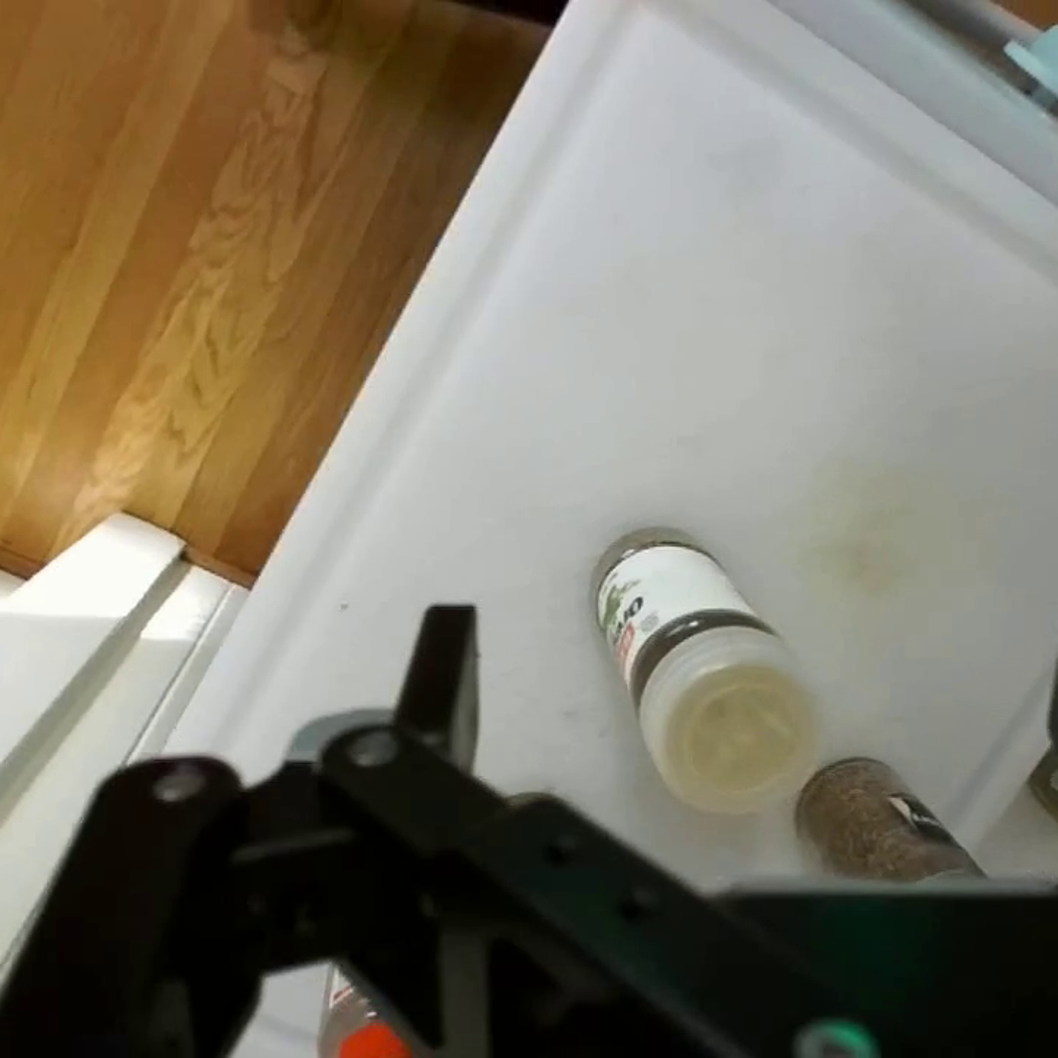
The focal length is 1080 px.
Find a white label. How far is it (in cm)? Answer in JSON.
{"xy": [666, 582], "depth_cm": 31.6}
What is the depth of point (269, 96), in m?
1.219
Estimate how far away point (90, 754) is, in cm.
83.0
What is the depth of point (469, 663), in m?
0.139
